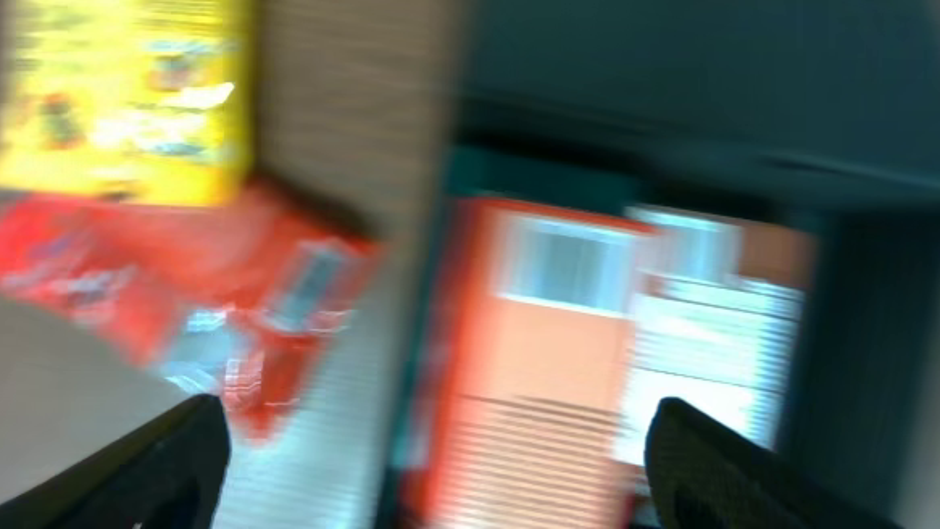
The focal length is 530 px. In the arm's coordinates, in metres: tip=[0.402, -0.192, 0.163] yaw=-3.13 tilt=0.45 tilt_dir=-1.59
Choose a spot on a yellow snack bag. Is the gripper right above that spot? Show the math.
Yellow snack bag: pixel (123, 123)
Where the gripper would land: (425, 303)
Error right in the picture: about -0.138 m
Error up in the picture: about 0.084 m
Picture right, in the arm's axes = (cos(yaw), sin(yaw)) = (cos(-3.13), sin(-3.13)) = (-1.000, -0.012)
Picture up, in the arm's axes = (-sin(yaw), cos(yaw)) = (0.012, -1.000)
Move = error right * picture right + error up * picture up = -0.138 * (-1.000, -0.012) + 0.084 * (0.012, -1.000) = (0.139, -0.082) m
Goal = tip + move = (0.402, -0.192) + (0.139, -0.082) = (0.541, -0.274) m
Length of the move = sqrt(0.139^2 + (-0.082)^2) = 0.161 m
Lined up (within 0.02 m)? 0.161 >= 0.02, so no
